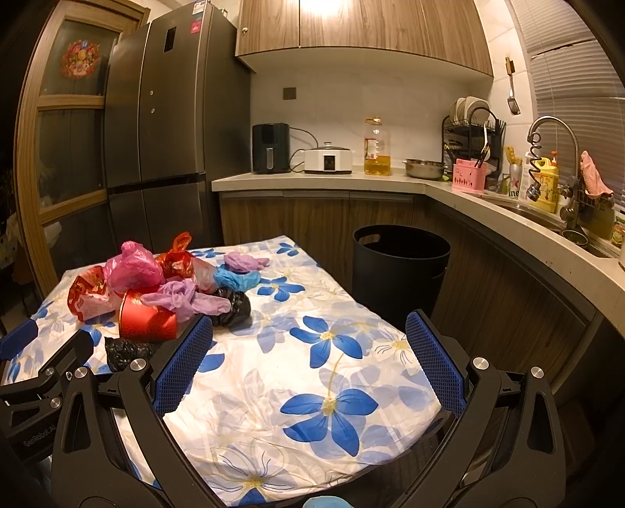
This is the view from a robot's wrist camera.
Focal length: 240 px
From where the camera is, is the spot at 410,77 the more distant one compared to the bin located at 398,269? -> yes
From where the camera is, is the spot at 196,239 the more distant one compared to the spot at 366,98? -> no
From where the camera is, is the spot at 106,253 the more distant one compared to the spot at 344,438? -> yes
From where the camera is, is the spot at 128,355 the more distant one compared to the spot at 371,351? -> no
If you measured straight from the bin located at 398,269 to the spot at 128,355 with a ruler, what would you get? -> roughly 426 millimeters
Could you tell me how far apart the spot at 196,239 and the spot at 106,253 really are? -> roughly 842 millimeters
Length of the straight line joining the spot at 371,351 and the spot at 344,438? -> roughly 130 millimeters
